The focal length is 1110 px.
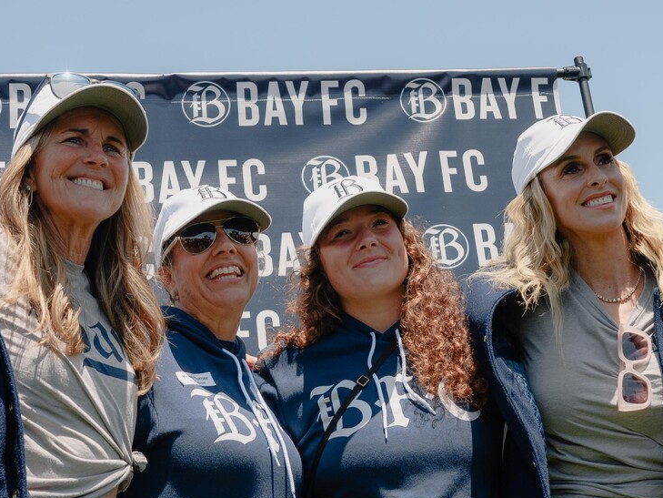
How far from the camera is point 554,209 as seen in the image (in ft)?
12.2

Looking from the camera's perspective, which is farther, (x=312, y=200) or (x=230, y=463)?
(x=312, y=200)

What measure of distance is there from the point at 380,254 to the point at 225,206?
0.54 m

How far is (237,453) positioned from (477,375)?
2.77ft

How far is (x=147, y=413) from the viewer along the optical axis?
3134 millimetres

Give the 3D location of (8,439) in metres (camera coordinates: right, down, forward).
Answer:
(-0.75, 0.44, 2.55)

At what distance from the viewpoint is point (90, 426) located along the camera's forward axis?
114 inches

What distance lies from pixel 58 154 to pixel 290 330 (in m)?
1.01

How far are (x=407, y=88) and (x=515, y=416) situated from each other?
6.95ft

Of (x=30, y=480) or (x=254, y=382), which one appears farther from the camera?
(x=254, y=382)

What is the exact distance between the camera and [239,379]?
11.3 ft

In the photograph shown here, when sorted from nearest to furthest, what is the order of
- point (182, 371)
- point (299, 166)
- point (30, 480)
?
point (30, 480) < point (182, 371) < point (299, 166)

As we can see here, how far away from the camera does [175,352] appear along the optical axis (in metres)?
3.37

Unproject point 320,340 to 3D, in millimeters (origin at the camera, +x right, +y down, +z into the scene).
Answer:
(-36, 304, 3682)

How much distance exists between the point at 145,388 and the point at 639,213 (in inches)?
69.1

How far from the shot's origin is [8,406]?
257 centimetres

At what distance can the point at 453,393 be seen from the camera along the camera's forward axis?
11.2 feet

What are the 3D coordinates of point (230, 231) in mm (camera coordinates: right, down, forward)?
(-325, -54, 3578)

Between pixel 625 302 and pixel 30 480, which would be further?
pixel 625 302

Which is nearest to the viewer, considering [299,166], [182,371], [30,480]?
[30,480]

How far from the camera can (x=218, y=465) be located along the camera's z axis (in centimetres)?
304

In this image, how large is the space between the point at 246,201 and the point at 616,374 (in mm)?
1269

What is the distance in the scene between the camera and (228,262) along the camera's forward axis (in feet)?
11.6
